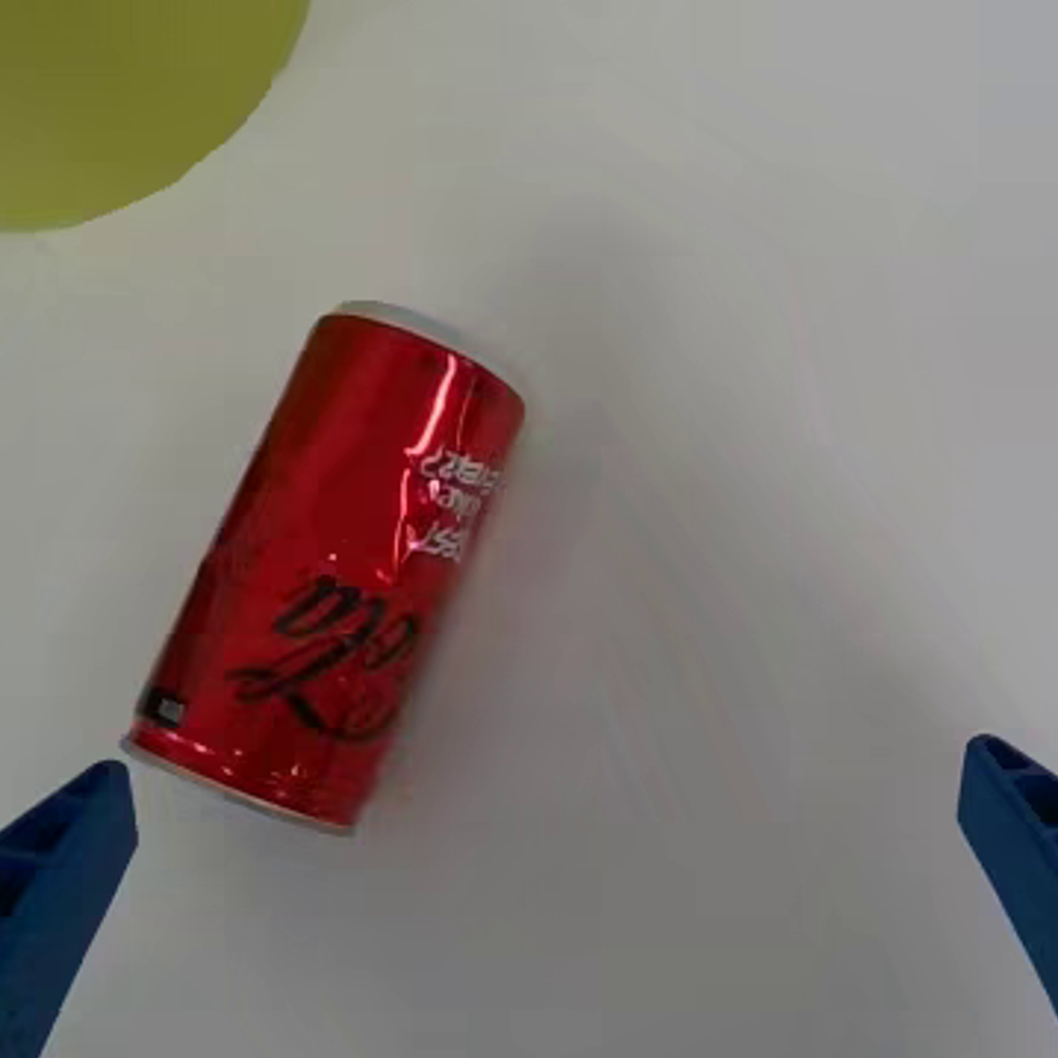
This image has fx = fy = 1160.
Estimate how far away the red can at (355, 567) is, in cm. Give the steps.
Physical size ≈ 4.9 cm
Opposite edges: (227, 511), (443, 606)
Size in the image = √((443 - 227)² + (606 - 511)²) = 236 px
Distance from the camera = focal length × physical size / size in the image = 1160 × 4.9 / 236 = 24.1 cm
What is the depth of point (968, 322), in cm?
27.1
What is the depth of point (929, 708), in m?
0.243
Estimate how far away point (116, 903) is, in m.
0.263
